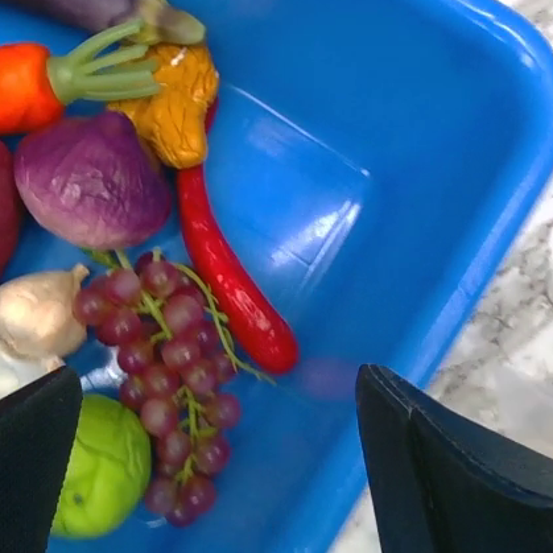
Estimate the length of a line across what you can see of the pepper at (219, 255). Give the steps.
Physical size ~ 11.7 cm
Edge pixels: (177, 176), (282, 372)
Size in pixels = sqrt((282 - 177)**2 + (372 - 176)**2) = 222 px
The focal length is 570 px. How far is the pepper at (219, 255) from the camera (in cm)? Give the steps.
Depth = focal length * physical size / size in pixels = 570 * 11.7 / 222 = 30.0 cm
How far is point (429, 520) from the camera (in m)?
0.095
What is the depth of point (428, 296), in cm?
20.9
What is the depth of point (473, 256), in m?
0.204
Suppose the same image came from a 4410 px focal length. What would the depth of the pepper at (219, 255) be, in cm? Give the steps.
Depth = focal length * physical size / size in pixels = 4410 * 11.7 / 222 = 232.4 cm
